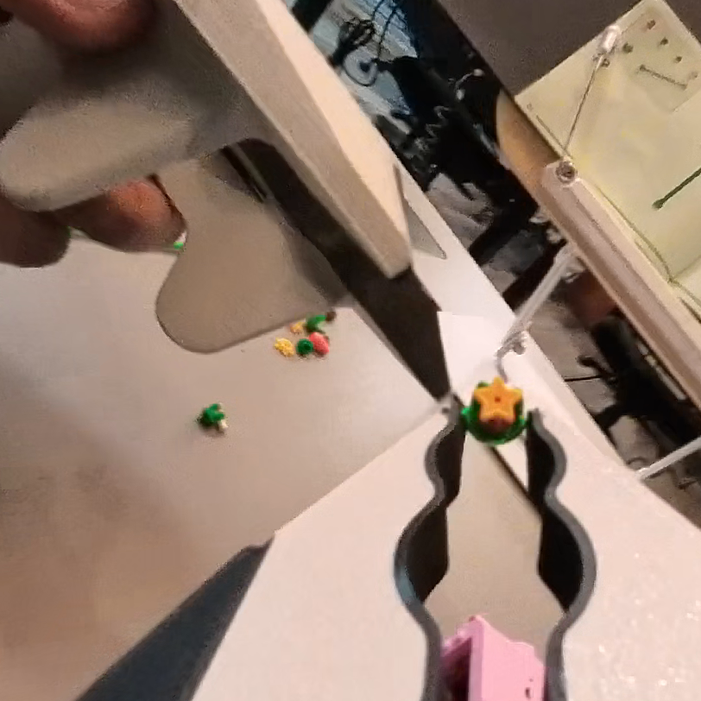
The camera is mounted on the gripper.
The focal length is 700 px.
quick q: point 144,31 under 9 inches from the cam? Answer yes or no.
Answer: Yes
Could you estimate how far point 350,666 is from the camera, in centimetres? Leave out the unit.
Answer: 7.4
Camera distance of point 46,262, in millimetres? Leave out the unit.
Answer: 199
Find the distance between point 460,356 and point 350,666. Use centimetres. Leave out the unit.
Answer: 42.7
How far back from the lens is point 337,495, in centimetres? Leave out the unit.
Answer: 10.5
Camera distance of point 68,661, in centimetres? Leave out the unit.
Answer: 18.1
